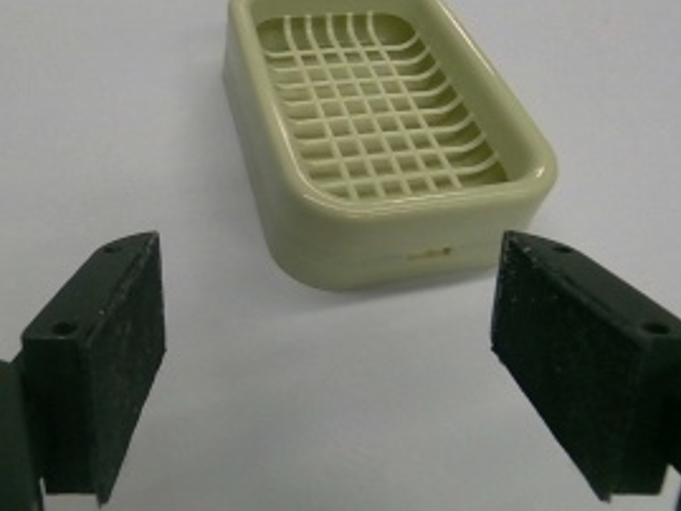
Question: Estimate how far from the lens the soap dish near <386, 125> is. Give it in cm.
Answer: 19.3 cm

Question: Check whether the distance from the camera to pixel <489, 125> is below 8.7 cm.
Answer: No

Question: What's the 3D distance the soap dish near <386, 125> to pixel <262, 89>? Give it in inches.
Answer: 1.9 in

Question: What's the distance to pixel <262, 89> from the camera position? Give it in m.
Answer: 0.168 m

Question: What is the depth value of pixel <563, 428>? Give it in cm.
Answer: 8.9 cm

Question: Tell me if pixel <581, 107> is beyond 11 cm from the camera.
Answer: Yes

